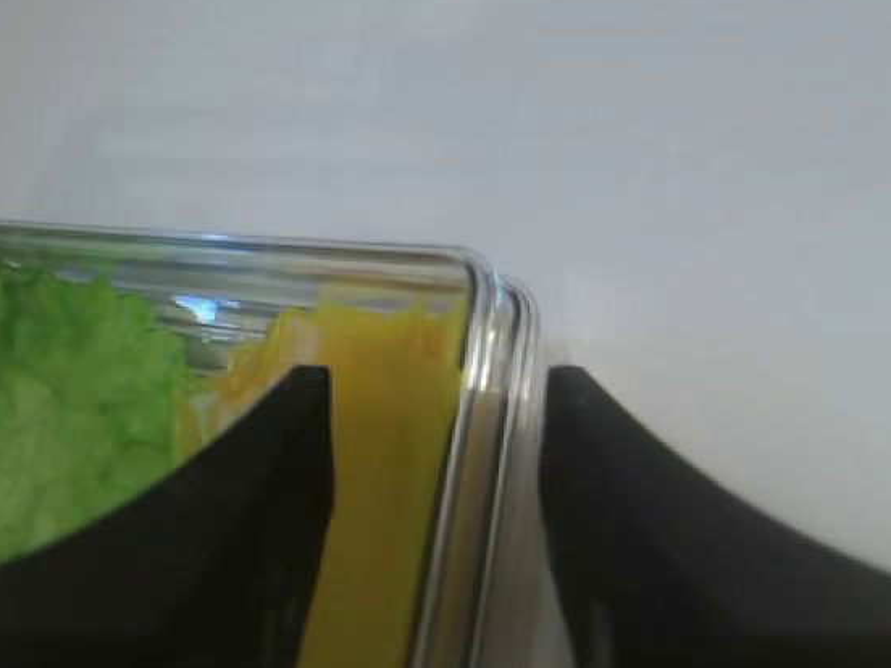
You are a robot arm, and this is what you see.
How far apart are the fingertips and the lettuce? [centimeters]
around 15.8cm
